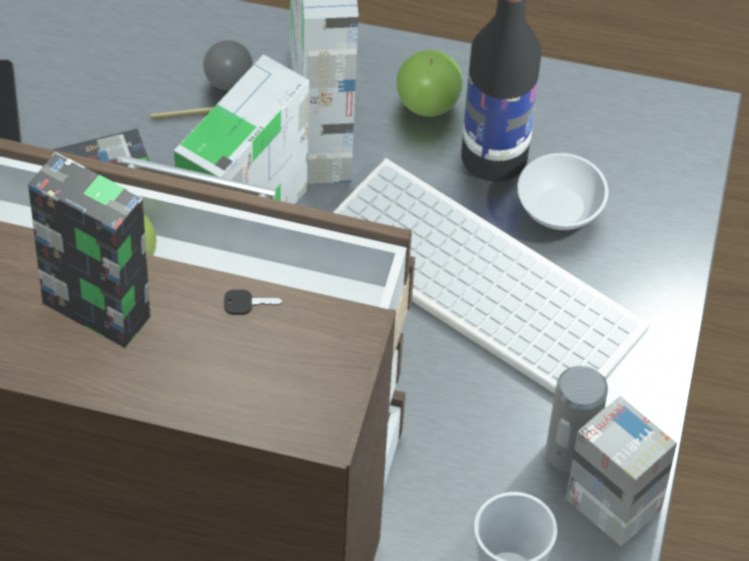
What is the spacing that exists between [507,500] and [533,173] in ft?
1.525

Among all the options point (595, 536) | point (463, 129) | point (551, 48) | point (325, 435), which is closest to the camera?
point (325, 435)

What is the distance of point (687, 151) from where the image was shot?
3.112 metres

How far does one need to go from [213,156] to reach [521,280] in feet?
1.250

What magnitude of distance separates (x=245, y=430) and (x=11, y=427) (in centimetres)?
22.4

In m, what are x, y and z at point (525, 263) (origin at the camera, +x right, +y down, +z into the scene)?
(0.165, -0.019, 2.998)

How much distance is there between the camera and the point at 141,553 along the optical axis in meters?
2.600

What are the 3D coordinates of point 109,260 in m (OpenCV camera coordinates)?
(-0.225, -0.017, 2.331)

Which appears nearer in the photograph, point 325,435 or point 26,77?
point 325,435

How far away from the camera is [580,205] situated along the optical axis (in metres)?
3.060

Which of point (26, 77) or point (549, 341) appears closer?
point (549, 341)

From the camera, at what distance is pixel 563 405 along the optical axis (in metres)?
2.771

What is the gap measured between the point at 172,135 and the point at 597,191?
0.482 m

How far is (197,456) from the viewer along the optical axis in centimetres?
242.2

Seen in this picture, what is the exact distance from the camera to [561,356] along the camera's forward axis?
9.617ft

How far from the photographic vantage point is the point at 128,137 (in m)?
3.051

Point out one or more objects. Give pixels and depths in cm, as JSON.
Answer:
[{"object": "bowl", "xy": [563, 191], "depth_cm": 307.0}, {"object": "can", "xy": [573, 411], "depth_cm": 276.8}]

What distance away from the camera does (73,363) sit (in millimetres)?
2427
